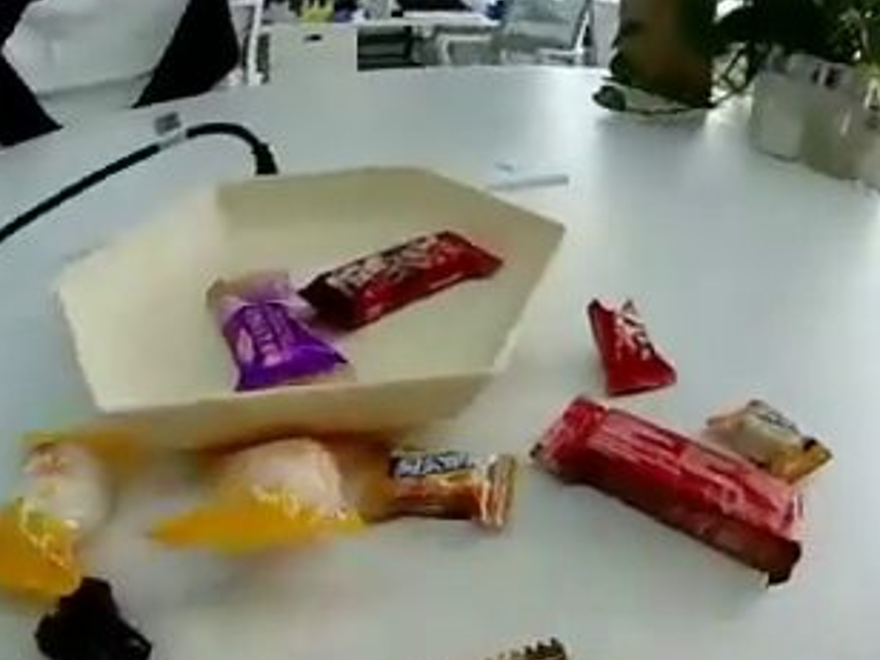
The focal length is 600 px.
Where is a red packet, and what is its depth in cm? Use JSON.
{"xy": [638, 370], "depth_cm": 21.7}
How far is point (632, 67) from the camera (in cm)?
76.8
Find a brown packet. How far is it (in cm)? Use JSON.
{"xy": [430, 484], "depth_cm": 16.5}
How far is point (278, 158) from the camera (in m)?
0.432
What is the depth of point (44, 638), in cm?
11.4
